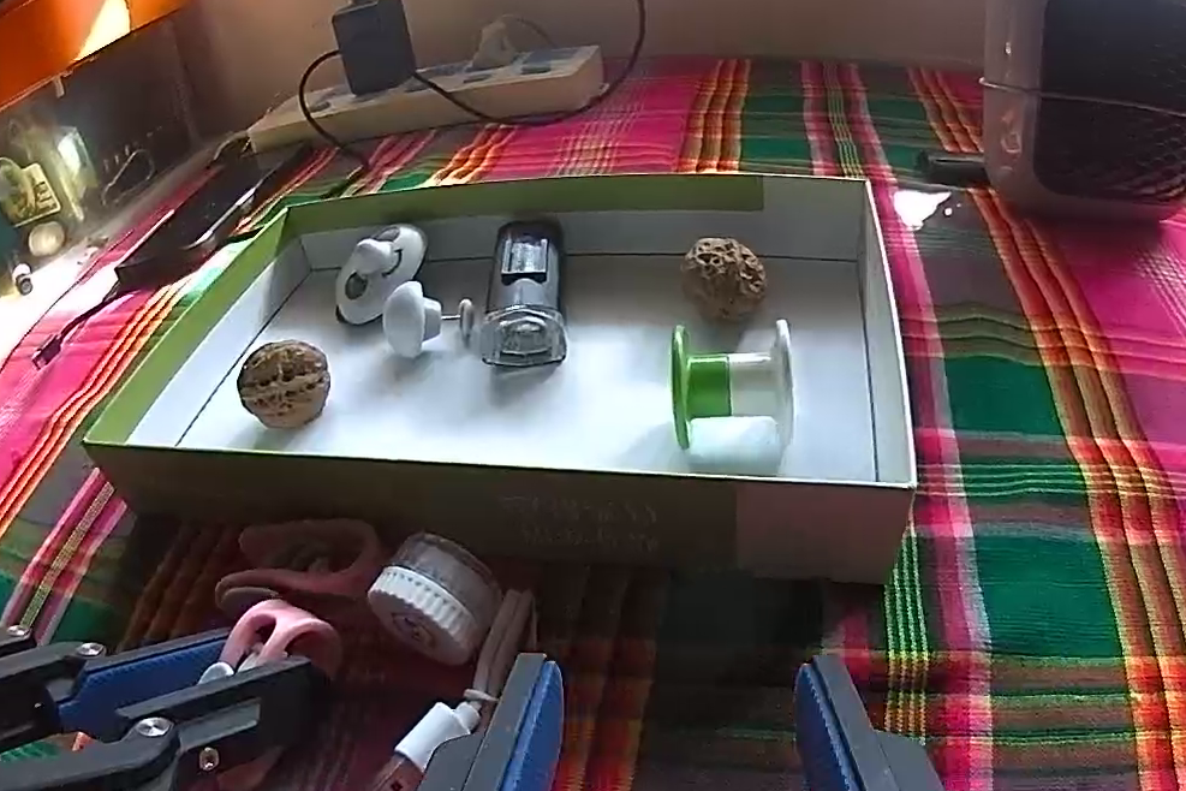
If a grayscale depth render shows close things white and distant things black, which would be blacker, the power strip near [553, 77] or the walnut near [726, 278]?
The power strip.

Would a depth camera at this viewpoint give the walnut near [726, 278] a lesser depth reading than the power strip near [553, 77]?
Yes.

